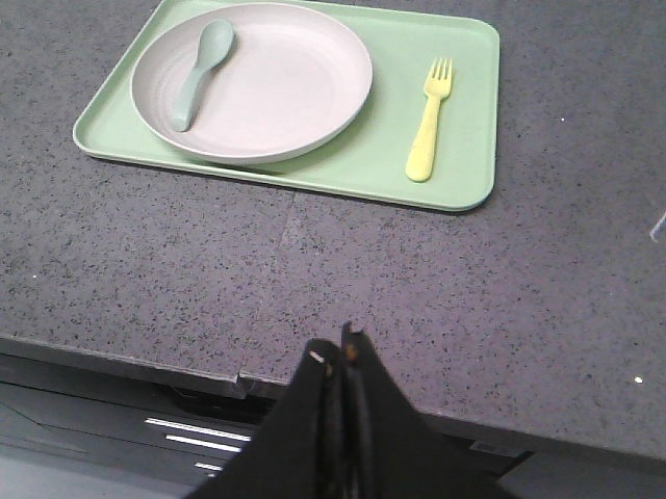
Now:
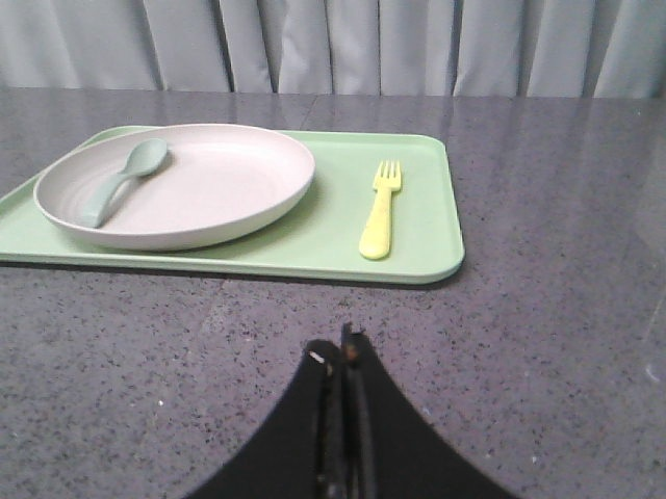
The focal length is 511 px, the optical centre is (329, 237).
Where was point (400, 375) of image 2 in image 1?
[426, 293]
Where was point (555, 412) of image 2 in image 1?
[531, 330]
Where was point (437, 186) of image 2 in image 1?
[484, 92]
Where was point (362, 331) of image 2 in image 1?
[402, 251]
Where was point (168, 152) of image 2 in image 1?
[234, 35]
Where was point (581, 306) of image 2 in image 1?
[578, 240]
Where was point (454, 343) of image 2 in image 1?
[470, 268]
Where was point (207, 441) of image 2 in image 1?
[294, 333]
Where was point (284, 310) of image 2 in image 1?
[343, 227]
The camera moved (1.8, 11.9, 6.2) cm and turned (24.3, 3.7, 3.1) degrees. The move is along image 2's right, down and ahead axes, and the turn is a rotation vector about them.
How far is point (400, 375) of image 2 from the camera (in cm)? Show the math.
In image 1: (426, 293)
Lens distortion: small
Corrected for the turn = (426, 293) rotated by (-24.3, -3.7, -3.1) degrees = (413, 531)
Parallax in y = 531 − 375 = 156 px
Pixels from centre = 531 − 237 = 294 px
Depth = (focal length × move down − pixels from centre × move ahead) / parallax = (511 × 11.9 − 294 × 6.2) / 156 = (6080.9 − 1822.8) / 156 = 4258.1 / 156 = 27.3 cm
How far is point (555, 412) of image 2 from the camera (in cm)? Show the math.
In image 1: (531, 330)
Lens distortion: small
Corrected for the turn = (531, 330) rotated by (-24.3, -3.7, -3.1) degrees = (539, 570)
Parallax in y = 570 − 412 = 158 px
Pixels from centre = 570 − 237 = 333 px
Depth = (focal length × move down − pixels from centre × move ahead) / parallax = (511 × 11.9 − 333 × 6.2) / 158 = (6080.9 − 2064.6) / 158 = 4016.3 / 158 = 25.4 cm
